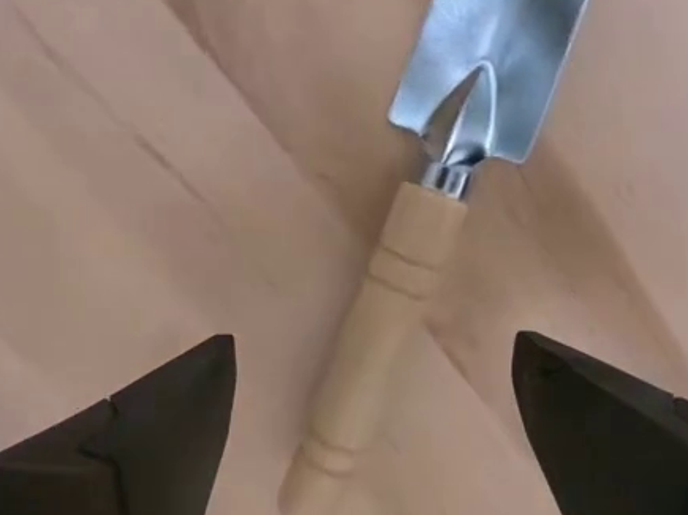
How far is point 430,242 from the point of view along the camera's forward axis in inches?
4.62

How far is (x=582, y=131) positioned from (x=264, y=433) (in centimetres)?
11.5

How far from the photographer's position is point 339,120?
123 millimetres

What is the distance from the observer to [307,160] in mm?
126

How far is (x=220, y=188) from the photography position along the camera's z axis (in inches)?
5.09

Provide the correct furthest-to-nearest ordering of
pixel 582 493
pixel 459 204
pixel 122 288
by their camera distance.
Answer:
pixel 122 288 > pixel 459 204 > pixel 582 493

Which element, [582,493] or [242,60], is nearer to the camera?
[582,493]

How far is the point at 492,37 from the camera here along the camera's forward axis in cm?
11.4

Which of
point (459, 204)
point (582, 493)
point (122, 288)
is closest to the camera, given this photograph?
point (582, 493)

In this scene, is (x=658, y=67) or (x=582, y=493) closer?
(x=582, y=493)

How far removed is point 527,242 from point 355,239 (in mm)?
43

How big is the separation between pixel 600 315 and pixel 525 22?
0.240ft

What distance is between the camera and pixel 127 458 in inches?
2.31

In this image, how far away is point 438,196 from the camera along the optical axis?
0.377 feet

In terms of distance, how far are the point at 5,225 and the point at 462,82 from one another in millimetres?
123

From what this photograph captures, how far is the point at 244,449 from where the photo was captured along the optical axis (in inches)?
5.86

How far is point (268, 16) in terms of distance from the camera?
0.388 ft

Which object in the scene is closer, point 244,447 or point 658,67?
point 658,67

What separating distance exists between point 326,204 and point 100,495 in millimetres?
88

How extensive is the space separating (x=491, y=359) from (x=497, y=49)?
77 mm

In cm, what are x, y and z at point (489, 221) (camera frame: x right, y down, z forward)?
(3.6, -0.9, 12.8)

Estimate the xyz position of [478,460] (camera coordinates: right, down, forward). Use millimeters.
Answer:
(38, 58, 145)

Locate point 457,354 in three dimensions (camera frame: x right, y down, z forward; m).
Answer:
(0.030, 0.026, 0.137)
